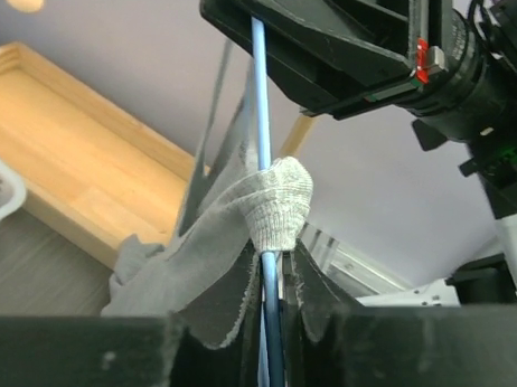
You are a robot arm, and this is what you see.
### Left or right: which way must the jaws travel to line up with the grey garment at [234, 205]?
left

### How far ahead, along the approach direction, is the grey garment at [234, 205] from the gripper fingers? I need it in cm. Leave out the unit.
0.8

